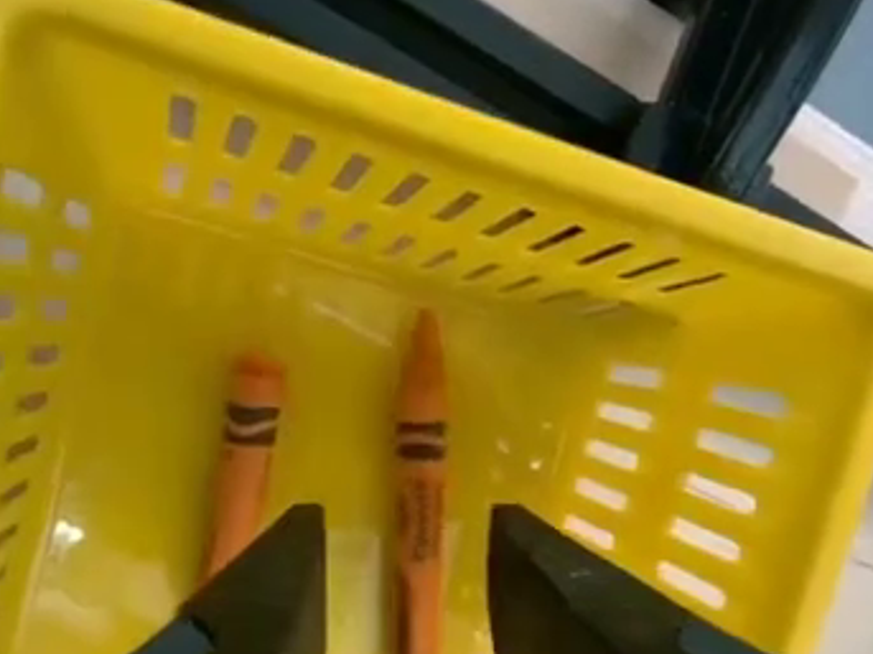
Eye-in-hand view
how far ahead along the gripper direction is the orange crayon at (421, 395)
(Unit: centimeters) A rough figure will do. Looks like 4 centimeters.
